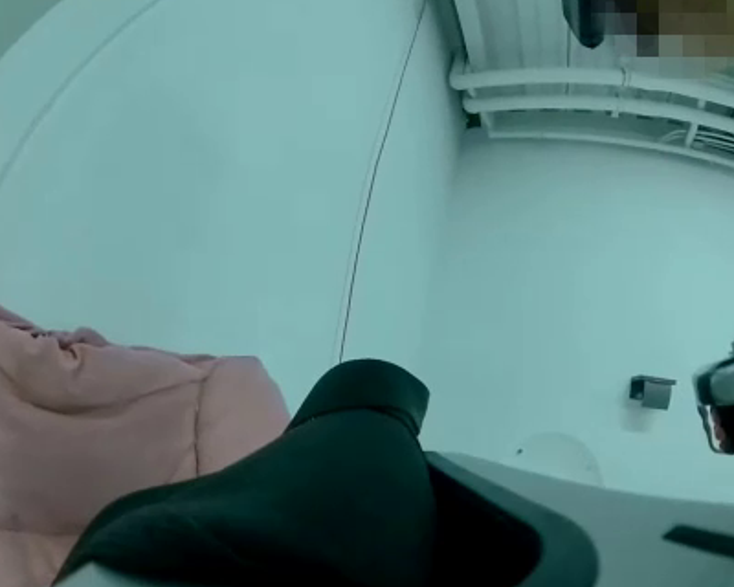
### Tell me the depth offset from the surface at (382, 191) to the surface at (602, 87). Reply in plain English.
Roughly 8.4 inches.

### How distant is the surface at (189, 285) from the surface at (602, 87)? Reply in plain English.
87.5 inches

### Order the surface at (452, 149) and the surface at (276, 266) by distance to the camera: which is closest? Reply in plain English.
The surface at (276, 266) is closer to the camera.

### From where this photo was taken, how far away is the surface at (443, 342)? Reply in plain English.
I'd estimate 51.3 inches.

### How far from the camera would you say the surface at (189, 285) is? Reply in plain English.
It's roughly 16.9 inches from the lens.

### please estimate depth for the surface at (276, 142)
Reply in plain English.
21.1 inches.

### What is the direct line distance between the surface at (276, 142) and the surface at (452, 149)? Reply in plain English.
It comes to 51.9 inches.

